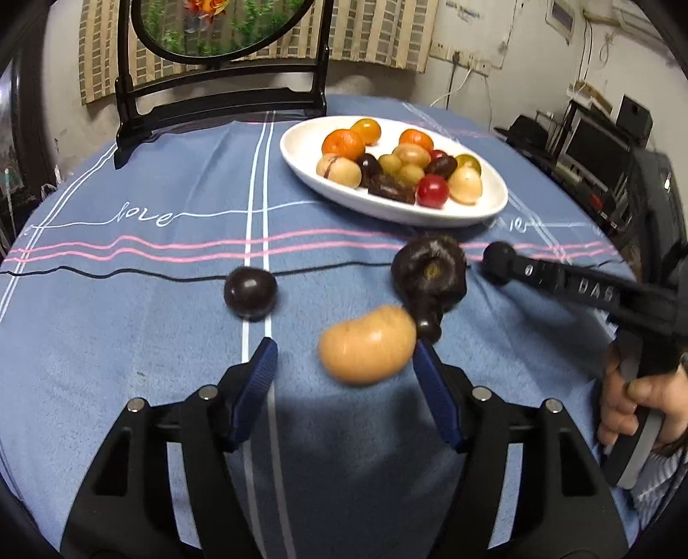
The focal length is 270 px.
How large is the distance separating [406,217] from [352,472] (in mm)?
167

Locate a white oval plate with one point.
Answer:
(482, 211)

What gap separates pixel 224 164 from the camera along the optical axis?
0.859 ft

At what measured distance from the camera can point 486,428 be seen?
0.057m

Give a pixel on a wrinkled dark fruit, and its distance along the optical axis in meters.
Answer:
(430, 275), 0.150 meters

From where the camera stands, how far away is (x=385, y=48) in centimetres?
66.2

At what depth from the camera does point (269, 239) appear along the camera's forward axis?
0.622 feet

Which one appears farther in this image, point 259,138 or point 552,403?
point 259,138

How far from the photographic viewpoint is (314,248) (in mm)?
187

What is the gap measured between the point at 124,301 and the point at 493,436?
0.674 feet

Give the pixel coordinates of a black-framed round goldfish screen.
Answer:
[219,55]

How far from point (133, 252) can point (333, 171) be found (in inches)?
6.91

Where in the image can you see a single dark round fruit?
[250, 293]

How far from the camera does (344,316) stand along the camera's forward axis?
0.155 metres

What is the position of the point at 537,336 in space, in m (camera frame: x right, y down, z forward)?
(0.141, 0.047, 0.151)

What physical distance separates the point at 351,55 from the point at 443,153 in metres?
0.820

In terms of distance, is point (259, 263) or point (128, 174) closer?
point (259, 263)

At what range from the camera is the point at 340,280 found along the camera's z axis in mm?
172

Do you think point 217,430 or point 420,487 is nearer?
point 217,430

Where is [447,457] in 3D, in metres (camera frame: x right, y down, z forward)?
(0.051, 0.091, 0.099)

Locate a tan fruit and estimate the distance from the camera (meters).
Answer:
[368,344], 0.109 meters

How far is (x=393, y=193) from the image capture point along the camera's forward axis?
20.3cm
